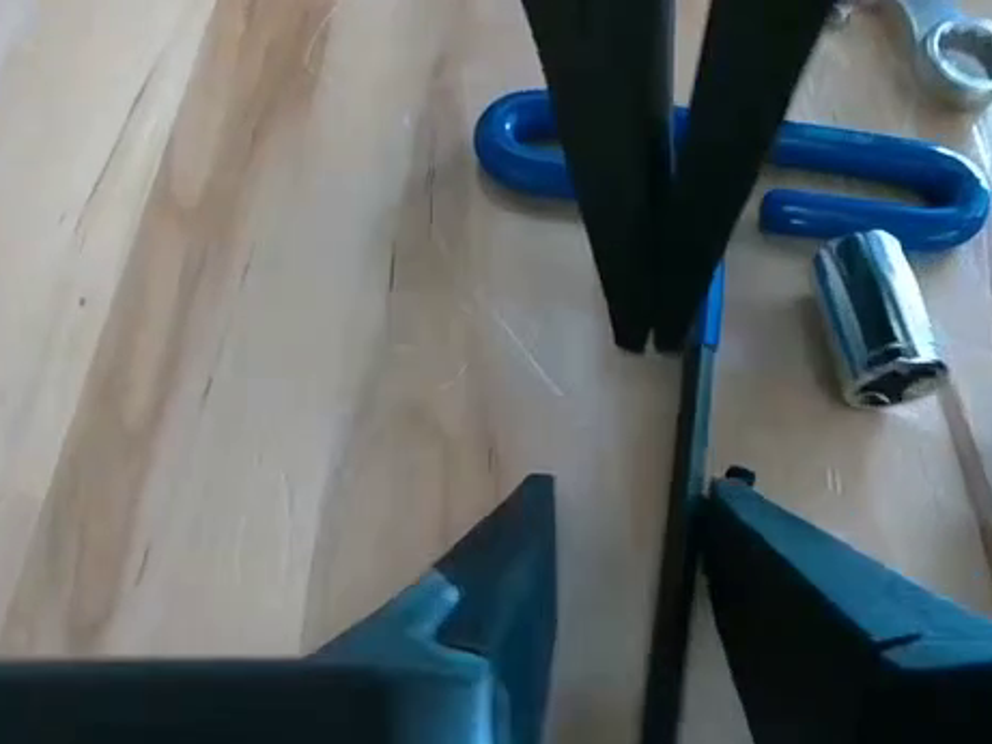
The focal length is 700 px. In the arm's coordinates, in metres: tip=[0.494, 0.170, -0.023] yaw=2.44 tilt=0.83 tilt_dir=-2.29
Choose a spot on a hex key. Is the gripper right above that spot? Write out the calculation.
Hex key: at (732, 175)
Where the gripper would land: (638, 508)
Gap right in the image ≈ 0.008 m
Gap up in the image ≈ 0.032 m
Image right, in the arm's axes = (cos(yaw), sin(yaw)) = (cos(2.44), sin(2.44)) = (-0.764, 0.645)
Image up, in the arm's axes = (-sin(yaw), cos(yaw)) = (-0.645, -0.764)
Move = gap right * image right + gap up * image up = 0.008 * (-0.764, 0.645) + 0.032 * (-0.645, -0.764) = (-0.027, -0.019) m
Target = tip + move = (0.494, 0.170) + (-0.027, -0.019) = (0.467, 0.151) m
Distance to move = sqrt((-0.027)^2 + (-0.019)^2) = 0.033 m
Lined up (within 0.02 m)? 0.033 >= 0.02, so no
